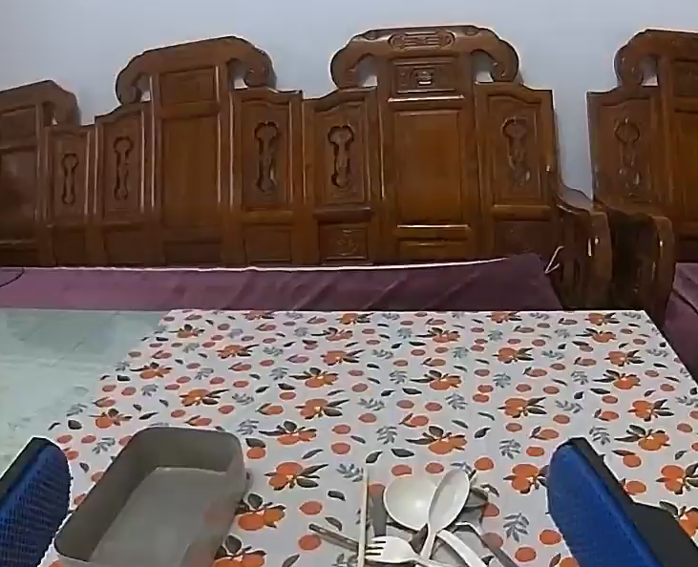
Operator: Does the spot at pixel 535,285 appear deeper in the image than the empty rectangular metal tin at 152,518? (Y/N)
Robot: Y
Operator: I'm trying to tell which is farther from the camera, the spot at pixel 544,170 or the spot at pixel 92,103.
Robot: spot at pixel 92,103
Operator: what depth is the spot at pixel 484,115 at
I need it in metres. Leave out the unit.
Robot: 1.55
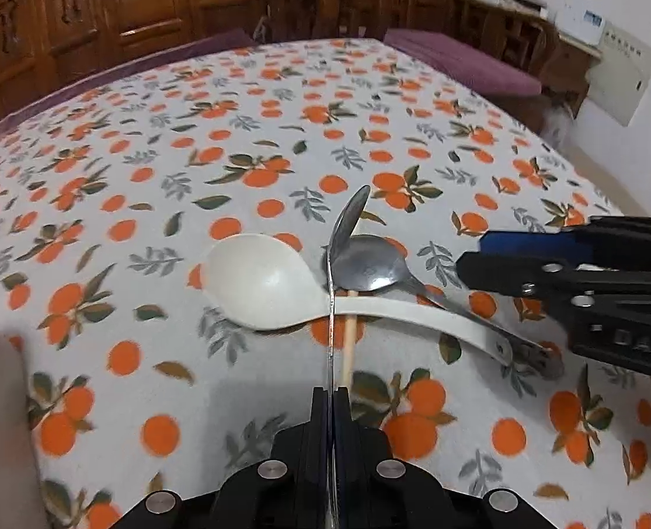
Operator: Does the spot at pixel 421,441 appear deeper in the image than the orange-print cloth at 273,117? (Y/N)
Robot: N
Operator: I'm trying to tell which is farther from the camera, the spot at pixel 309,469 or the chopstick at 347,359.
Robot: chopstick at 347,359
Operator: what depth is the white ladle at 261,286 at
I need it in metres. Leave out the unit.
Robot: 0.19
